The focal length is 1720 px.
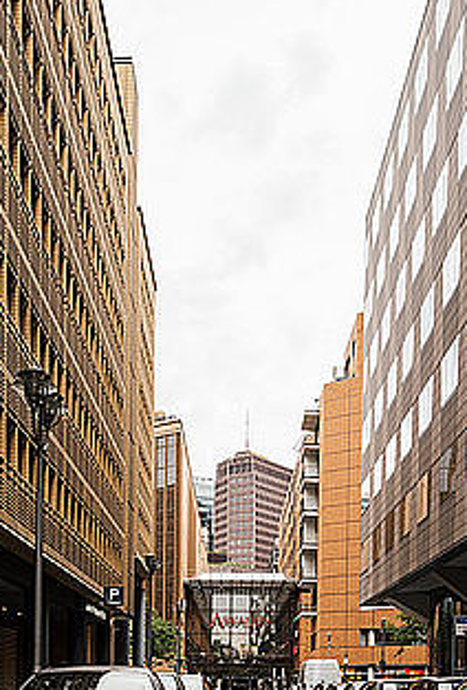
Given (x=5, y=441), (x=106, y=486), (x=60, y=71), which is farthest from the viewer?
(x=106, y=486)

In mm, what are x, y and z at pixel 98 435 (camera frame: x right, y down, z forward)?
(-5333, 3544, 68098)

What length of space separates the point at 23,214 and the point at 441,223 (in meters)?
17.7

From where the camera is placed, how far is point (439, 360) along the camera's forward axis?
181 feet

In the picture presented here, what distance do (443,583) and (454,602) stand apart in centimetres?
849

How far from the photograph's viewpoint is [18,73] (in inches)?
1597

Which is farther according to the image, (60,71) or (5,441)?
(60,71)

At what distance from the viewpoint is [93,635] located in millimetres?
78413

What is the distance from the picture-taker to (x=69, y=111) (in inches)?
2096

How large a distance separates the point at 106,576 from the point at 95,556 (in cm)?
649

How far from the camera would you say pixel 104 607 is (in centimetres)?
7373

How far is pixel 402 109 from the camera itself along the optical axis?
227 ft

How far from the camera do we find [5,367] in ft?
127

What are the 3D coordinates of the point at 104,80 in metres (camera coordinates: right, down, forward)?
(-5.25, -10.76, 69.64)

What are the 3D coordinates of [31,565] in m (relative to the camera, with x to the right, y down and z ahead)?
(-5.39, 5.87, 46.41)

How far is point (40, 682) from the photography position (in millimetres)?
16798

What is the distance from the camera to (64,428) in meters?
53.3

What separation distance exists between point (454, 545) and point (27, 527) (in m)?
14.1

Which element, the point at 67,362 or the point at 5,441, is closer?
the point at 5,441

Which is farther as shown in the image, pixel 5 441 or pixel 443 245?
pixel 443 245

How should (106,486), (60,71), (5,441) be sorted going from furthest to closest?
(106,486)
(60,71)
(5,441)

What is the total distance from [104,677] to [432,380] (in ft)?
134

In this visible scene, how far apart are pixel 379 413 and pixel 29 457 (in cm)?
3576
